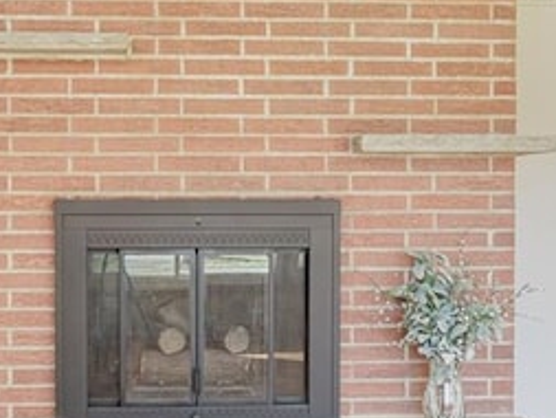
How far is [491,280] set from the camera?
2.88 meters

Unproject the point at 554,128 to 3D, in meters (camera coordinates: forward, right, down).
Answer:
(3.83, 1.27, -0.38)

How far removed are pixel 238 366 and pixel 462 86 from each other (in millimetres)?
1269

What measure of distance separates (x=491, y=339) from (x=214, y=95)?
1.30m

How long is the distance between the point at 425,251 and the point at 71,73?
138 cm

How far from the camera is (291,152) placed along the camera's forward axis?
2.72 metres

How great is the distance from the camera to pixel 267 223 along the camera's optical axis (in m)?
2.67

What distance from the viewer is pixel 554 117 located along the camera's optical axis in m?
3.82

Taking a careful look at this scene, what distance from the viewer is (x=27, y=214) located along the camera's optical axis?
2519mm

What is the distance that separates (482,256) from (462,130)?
451 mm

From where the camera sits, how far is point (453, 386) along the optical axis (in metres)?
2.62

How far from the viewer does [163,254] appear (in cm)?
262

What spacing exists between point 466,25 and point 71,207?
60.6 inches

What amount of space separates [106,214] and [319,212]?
739 millimetres

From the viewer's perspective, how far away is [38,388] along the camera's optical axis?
8.29ft

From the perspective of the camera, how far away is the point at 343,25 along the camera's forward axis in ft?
9.02

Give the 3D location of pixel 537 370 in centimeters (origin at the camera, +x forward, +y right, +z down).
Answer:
(385, 119, 76)

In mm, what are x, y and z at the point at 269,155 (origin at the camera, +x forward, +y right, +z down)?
(2699, -40, -189)
